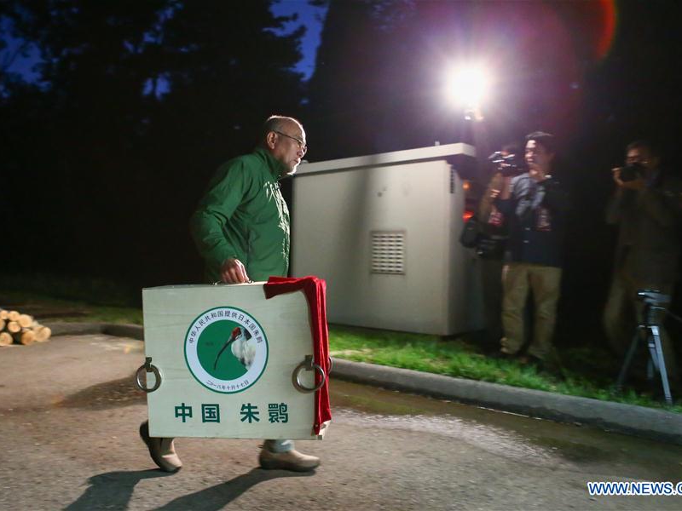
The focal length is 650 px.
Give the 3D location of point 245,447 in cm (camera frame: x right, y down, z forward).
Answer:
(-62, 124, 422)

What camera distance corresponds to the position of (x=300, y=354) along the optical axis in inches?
122

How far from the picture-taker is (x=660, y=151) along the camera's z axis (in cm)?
641

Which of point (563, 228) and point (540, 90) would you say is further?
point (540, 90)

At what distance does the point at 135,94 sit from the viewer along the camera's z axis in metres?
24.2

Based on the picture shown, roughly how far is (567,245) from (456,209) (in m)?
1.55

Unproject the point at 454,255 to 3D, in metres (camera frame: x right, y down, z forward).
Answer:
(1.39, -0.01, 8.00)

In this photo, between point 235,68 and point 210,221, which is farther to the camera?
point 235,68

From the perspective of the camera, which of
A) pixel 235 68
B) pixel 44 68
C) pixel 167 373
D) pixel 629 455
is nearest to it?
pixel 167 373

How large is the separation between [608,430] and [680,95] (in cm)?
457

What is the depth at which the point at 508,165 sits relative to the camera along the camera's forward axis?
6.72 meters

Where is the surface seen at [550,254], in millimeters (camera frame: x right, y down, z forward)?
(2048, -12, 6405)

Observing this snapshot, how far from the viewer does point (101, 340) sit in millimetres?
8802

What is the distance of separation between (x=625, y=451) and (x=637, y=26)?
5421 mm

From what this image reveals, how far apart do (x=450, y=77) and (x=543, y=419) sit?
5682 millimetres

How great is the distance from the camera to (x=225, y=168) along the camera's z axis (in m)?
3.50

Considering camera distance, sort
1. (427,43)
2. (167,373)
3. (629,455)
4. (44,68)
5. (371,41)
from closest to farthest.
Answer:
(167,373)
(629,455)
(427,43)
(371,41)
(44,68)

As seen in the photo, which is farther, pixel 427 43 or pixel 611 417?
pixel 427 43

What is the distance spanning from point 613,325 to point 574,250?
2.42 m

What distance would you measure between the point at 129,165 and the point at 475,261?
57.6 feet

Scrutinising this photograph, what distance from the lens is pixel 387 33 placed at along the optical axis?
16160 millimetres

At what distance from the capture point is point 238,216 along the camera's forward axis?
357cm

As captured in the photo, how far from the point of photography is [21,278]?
19.1 metres
